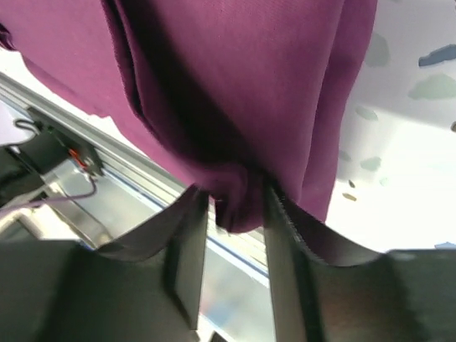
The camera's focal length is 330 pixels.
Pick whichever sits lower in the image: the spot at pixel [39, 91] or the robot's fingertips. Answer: The robot's fingertips are lower in the image.
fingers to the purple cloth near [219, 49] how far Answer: Measured at the fingertips, my distance to the purple cloth near [219, 49] is 2.7 in.
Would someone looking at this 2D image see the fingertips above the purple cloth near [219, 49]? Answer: No.
